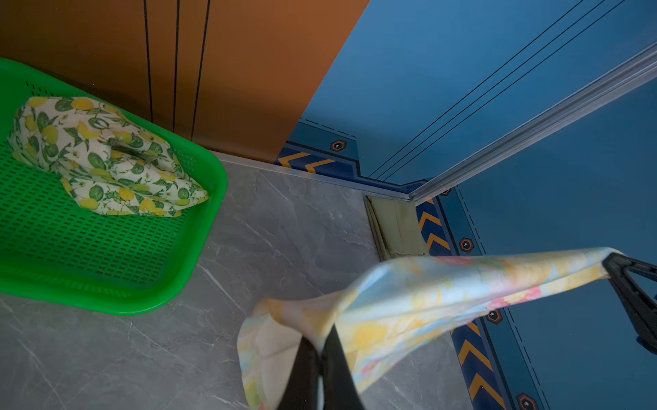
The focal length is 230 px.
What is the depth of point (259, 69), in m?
0.406
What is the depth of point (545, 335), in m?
0.575
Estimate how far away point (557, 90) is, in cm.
54.1
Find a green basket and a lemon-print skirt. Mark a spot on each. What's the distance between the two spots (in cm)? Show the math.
Green basket: pixel (106, 270), depth ≈ 35.7 cm
Lemon-print skirt: pixel (103, 156), depth ≈ 29.0 cm
Gap across the image ≈ 16.5 cm
Depth gap = 35.7 − 29.0 = 6.7 cm
Total distance = √(gap across the image² + depth gap²) = √(16.5² + 6.7²) = 17.8 cm
